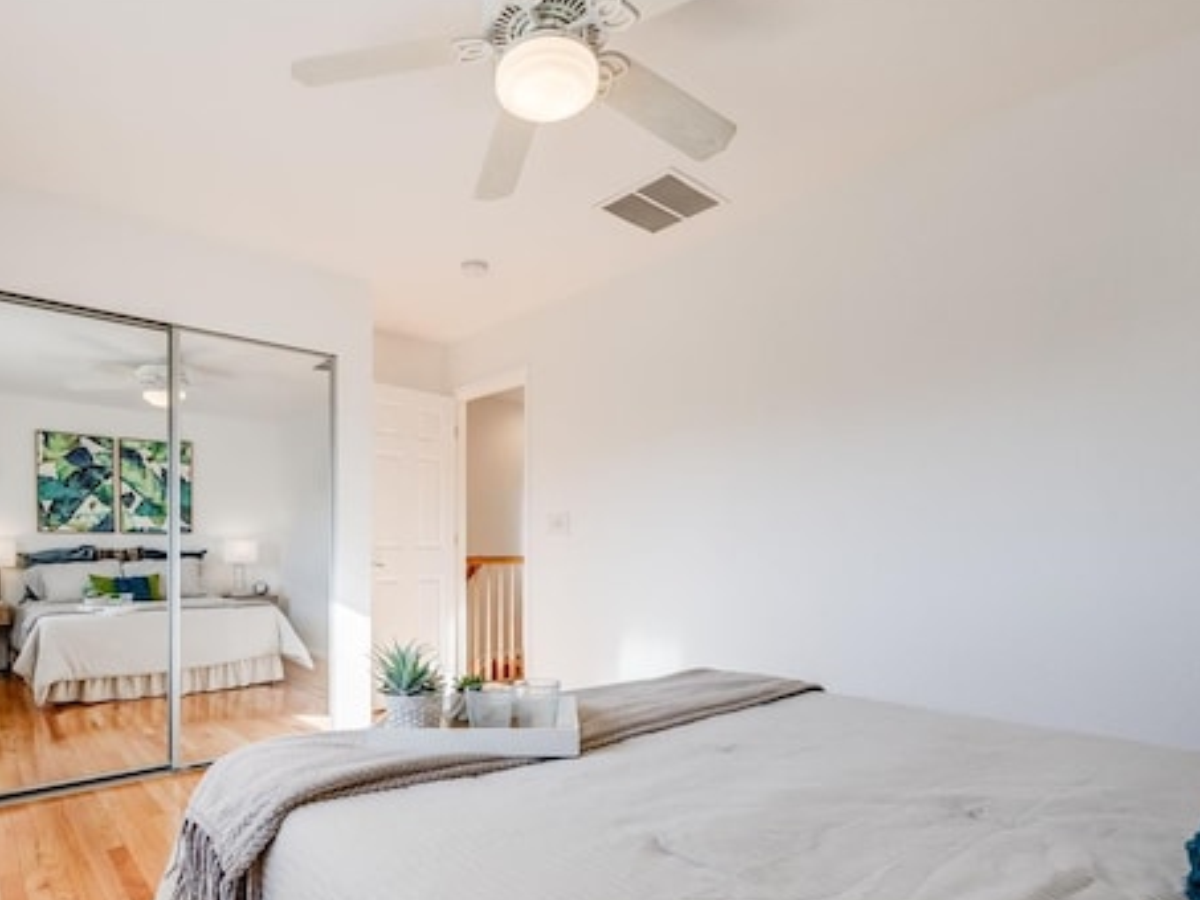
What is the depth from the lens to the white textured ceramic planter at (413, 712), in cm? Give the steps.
Edges: (384, 712), (443, 709)
True span across the line of sight ≈ 13.0 cm
Span in pixels = √((443 − 384)² + (712 − 709)²) = 59 px
Focal length ≈ 710 px
Depth = focal length × true span ÷ span in pixels = 710 × 13.0 ÷ 59 = 156.4 cm
